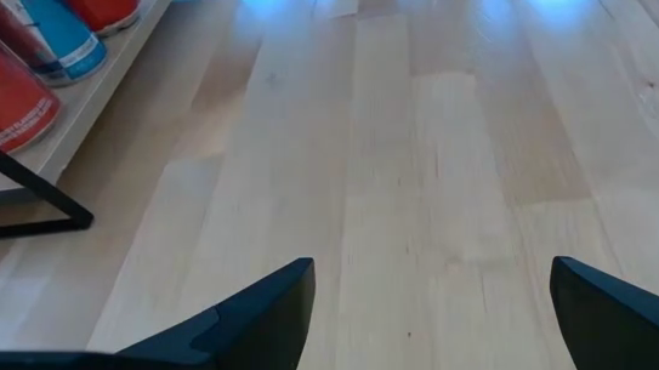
* **the red can located at x=103, y=1 side relative to gripper (left/right):** Left
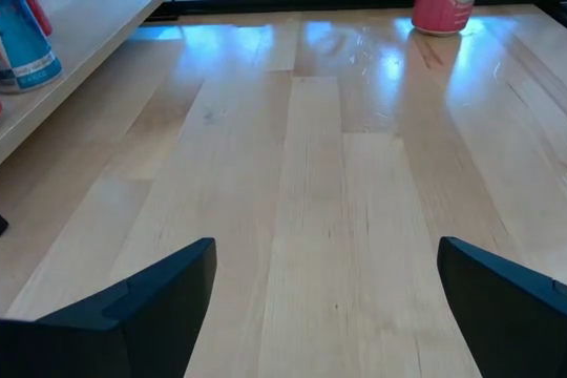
* **the red can located at x=448, y=19 side relative to gripper (left/right):** Right
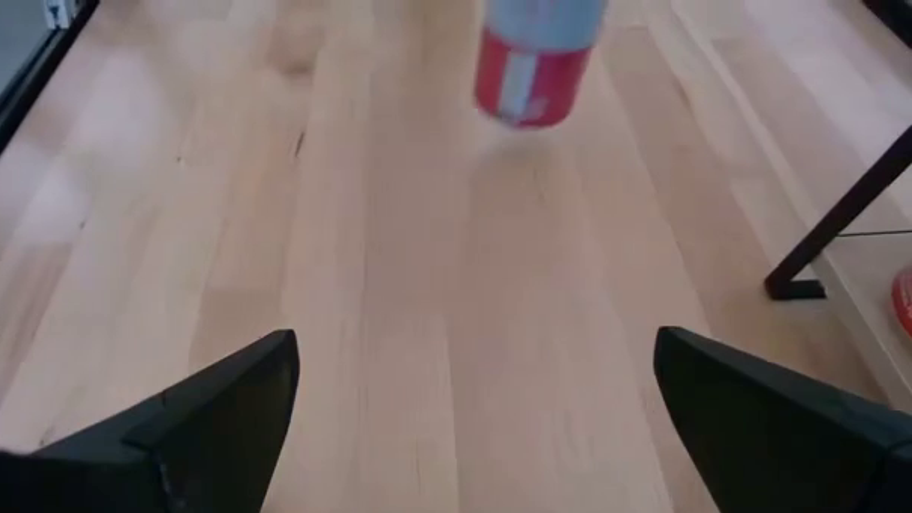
* **the red can located at x=541, y=32 side relative to gripper (left/right):** Right
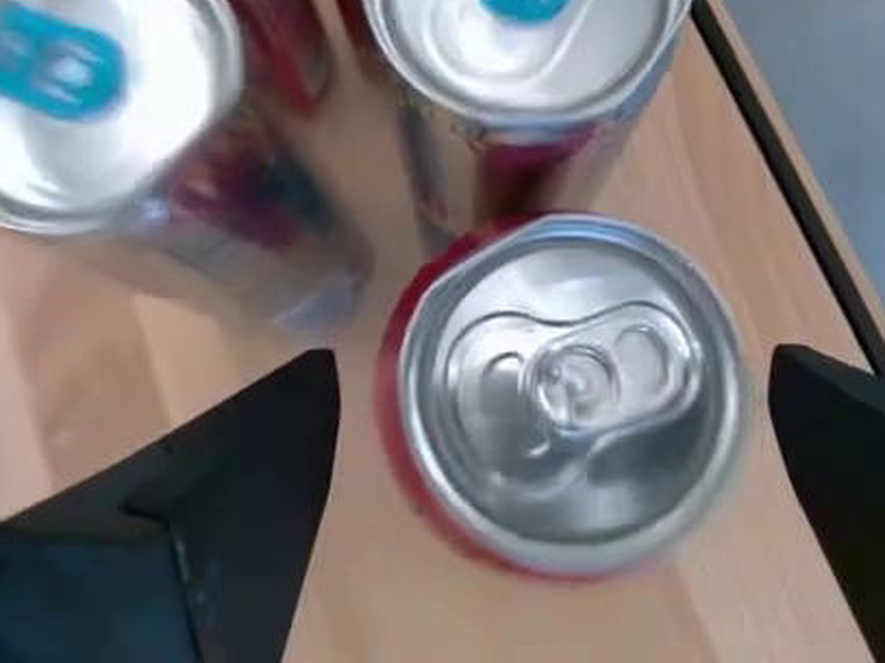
* **the silver lid located at x=70, y=74 side relative to gripper (left/right):** Left
